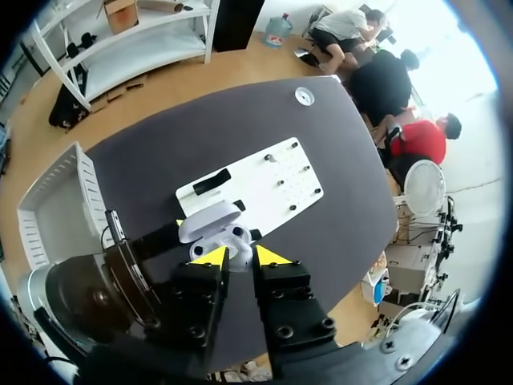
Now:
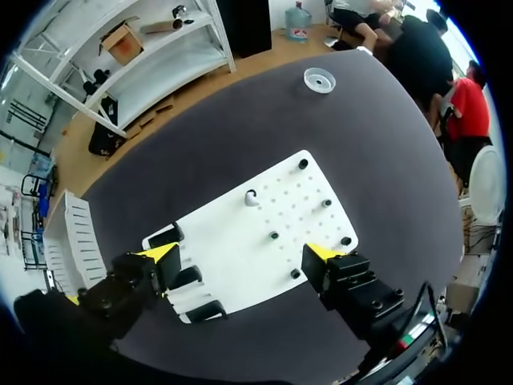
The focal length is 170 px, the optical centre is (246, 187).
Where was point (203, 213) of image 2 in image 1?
[235, 167]
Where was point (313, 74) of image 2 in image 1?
[300, 91]
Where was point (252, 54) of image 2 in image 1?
[227, 50]
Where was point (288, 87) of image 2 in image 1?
[283, 97]
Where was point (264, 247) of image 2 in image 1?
[275, 189]
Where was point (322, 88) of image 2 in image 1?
[305, 102]
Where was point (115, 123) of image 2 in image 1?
[83, 94]
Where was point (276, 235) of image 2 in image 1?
[282, 182]
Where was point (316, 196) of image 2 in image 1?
[301, 164]
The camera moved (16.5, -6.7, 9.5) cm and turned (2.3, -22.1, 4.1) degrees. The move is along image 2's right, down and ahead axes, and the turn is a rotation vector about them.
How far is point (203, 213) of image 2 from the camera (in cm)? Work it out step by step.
Match in image 1: (235, 167)
Lens distortion: small
Corrected for the turn = (235, 167) rotated by (-2.3, 22.1, -4.1) degrees = (301, 172)
Disparity in x = 301 - 203 = 98 px
Pixels from centre = 301 - 246 = 55 px
Depth = (focal length * move right - pixels from centre * move ahead) / disparity = (170 * 16.5 - 55 * 9.5) / 98 = (2805 - 522.5) / 98 = 2282.5 / 98 = 23.3 cm
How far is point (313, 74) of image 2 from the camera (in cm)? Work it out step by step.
Match in image 1: (300, 91)
Lens distortion: too large to triangulate
Depth: about 25.8 cm
